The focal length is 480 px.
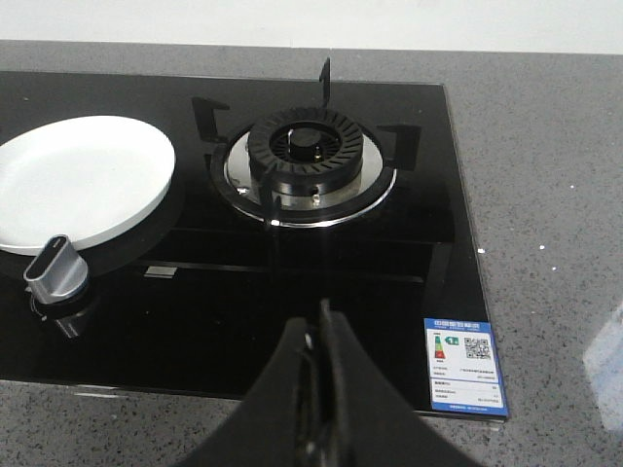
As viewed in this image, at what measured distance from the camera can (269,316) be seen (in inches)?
13.77

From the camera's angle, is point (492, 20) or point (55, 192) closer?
point (55, 192)

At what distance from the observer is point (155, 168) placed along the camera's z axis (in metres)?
0.460

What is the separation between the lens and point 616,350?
33.4cm

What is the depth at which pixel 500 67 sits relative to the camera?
24.61 inches

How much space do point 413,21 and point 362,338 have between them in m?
0.476

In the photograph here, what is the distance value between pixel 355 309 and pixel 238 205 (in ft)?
0.471

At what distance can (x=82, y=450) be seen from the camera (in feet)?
0.955

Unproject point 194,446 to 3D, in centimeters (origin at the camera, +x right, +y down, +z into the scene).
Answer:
(-6.9, 13.5, 29.2)

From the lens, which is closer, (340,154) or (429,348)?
(429,348)

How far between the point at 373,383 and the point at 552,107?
56.8 centimetres

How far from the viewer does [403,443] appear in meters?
0.066

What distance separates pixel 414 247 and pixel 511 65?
367 mm

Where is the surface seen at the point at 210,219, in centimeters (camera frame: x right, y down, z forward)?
(-8.6, -0.3, 42.2)

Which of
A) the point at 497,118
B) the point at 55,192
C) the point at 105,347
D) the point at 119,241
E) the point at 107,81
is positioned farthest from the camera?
the point at 107,81

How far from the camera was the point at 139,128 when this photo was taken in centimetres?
49.0

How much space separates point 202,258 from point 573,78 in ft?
1.678

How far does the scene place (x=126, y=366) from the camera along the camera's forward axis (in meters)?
0.325

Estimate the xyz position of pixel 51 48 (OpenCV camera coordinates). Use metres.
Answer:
(-0.359, -0.243, 0.675)

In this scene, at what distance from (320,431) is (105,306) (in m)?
0.310

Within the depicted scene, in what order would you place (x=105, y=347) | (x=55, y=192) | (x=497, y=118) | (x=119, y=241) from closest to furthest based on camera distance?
(x=105, y=347)
(x=119, y=241)
(x=55, y=192)
(x=497, y=118)

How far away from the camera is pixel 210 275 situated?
1.236ft

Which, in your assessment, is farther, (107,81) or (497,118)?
(107,81)
